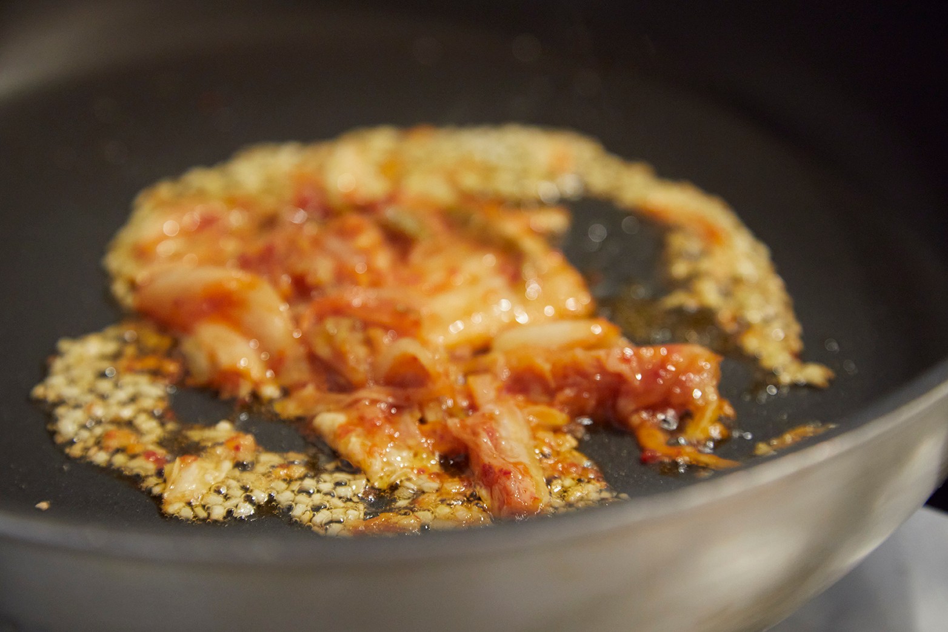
Question: Can u tell how long the food in pan is
Answer in cm.
Answer: about 15.5 cm

